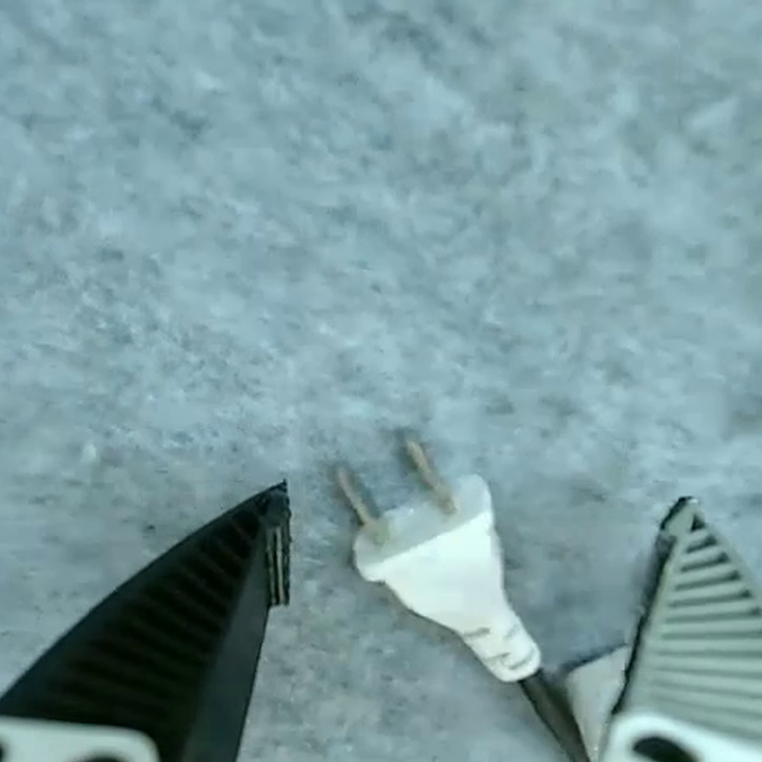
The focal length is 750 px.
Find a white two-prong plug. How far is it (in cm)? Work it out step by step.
Position in the image: (432, 548)
Opposite edges: (382, 582), (500, 545)
Apparent size = sqrt((500 - 382)**2 + (582 - 545)**2) = 124 px
Real size ~ 2.1 cm
Distance from the camera = focal length * real size / apparent size = 750 * 2.1 / 124 = 12.7 cm
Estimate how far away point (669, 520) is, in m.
0.115
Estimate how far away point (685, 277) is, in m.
0.107
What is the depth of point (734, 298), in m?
0.108
